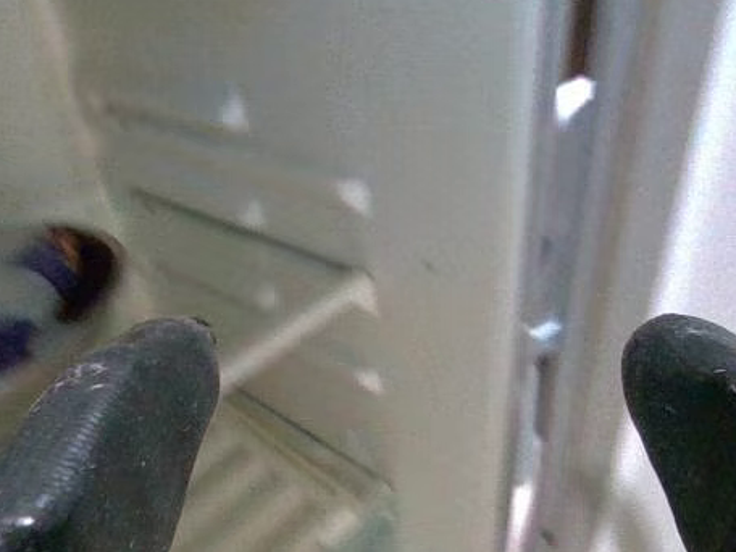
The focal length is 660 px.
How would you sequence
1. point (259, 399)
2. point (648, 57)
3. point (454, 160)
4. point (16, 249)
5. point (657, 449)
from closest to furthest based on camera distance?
point (657, 449) → point (648, 57) → point (454, 160) → point (16, 249) → point (259, 399)

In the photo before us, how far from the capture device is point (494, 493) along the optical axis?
39.3cm

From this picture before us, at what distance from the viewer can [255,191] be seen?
0.388m

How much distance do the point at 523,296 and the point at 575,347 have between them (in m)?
0.034

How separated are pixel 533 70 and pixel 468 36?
0.029 m

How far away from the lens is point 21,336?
0.299 m

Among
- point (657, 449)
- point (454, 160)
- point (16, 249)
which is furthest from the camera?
point (16, 249)

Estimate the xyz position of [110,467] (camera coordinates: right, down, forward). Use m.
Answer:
(-0.026, 0.019, 0.065)

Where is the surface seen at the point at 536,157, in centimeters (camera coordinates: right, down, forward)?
(6.9, -4.8, 27.0)

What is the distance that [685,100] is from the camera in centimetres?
22.4

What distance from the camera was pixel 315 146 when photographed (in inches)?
13.36

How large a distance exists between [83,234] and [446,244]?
203 millimetres

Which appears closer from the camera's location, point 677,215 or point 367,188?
point 677,215

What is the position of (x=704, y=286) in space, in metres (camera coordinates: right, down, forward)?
(0.127, 0.004, 0.243)

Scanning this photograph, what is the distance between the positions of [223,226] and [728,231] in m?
0.296

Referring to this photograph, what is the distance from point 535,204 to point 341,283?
0.403 ft

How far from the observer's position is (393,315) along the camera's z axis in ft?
1.203

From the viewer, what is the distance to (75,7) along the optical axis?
414 mm

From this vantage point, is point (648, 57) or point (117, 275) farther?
point (117, 275)

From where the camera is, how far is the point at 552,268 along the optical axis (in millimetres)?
292

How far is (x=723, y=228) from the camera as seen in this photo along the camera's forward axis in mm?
228

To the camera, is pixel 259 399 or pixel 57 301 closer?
pixel 57 301

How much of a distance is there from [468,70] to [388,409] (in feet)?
0.746
